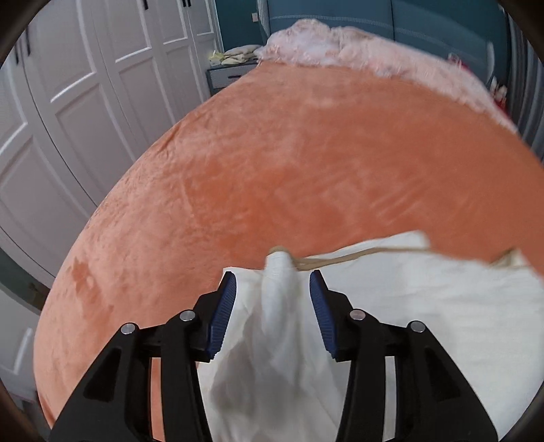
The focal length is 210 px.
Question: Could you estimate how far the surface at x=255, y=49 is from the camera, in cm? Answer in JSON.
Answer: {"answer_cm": 116.5}

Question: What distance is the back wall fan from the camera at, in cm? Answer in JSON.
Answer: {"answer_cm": null}

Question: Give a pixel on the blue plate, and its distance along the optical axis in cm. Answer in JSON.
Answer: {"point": null, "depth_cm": null}

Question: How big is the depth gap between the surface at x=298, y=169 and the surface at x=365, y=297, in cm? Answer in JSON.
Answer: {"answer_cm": 14.3}

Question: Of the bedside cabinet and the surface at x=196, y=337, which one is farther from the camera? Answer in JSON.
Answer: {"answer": "bedside cabinet"}

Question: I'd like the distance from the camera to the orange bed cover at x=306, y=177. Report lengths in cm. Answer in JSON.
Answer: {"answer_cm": 28.7}

